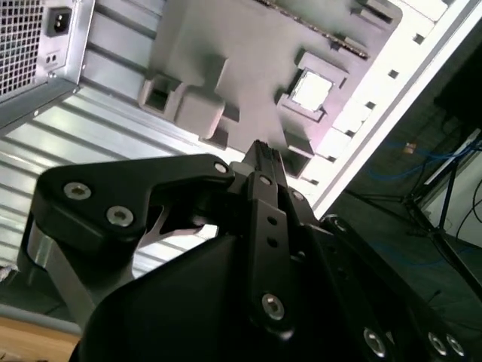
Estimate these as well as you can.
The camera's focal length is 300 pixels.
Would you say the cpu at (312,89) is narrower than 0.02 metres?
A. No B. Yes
A
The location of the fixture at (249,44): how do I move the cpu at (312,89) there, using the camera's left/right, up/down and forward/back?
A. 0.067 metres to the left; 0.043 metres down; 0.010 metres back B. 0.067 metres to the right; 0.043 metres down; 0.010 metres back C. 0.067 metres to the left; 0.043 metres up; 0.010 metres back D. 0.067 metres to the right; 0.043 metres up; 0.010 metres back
C
